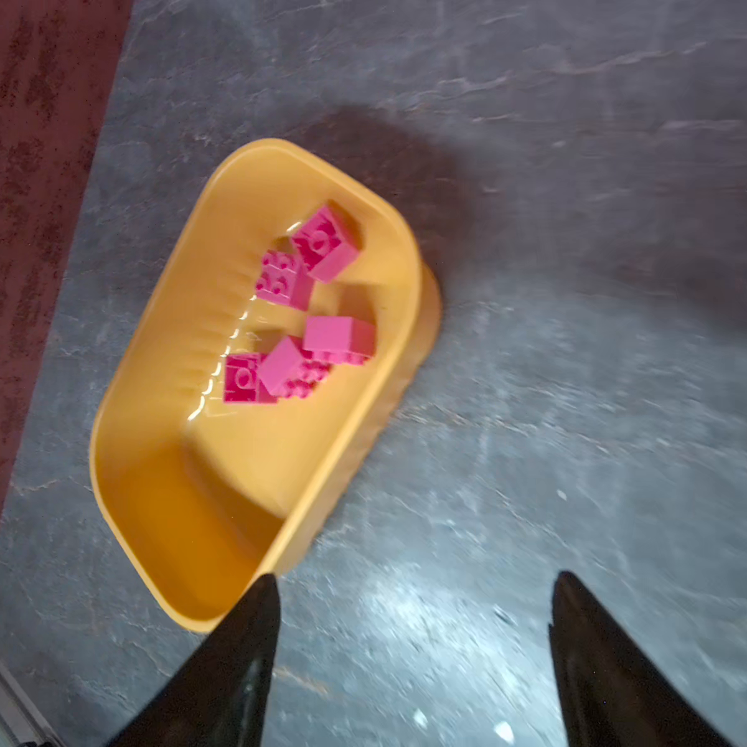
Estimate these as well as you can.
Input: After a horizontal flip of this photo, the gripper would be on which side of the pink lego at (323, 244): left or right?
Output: Left.
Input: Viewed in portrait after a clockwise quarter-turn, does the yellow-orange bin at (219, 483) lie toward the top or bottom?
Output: Top.
